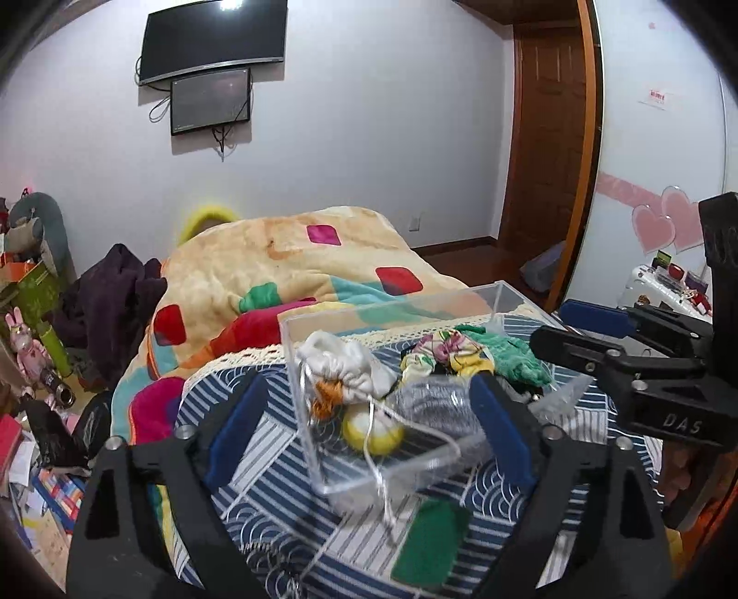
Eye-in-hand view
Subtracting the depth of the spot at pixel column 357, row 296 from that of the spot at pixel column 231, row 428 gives -45.0 cm.
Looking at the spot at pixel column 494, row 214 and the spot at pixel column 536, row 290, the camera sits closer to the spot at pixel column 536, row 290.
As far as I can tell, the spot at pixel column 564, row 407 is 21.5 cm from the camera.
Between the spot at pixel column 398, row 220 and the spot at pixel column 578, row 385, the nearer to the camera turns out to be the spot at pixel column 578, row 385.
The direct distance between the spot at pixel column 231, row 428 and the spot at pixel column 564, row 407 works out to 28.1 cm.
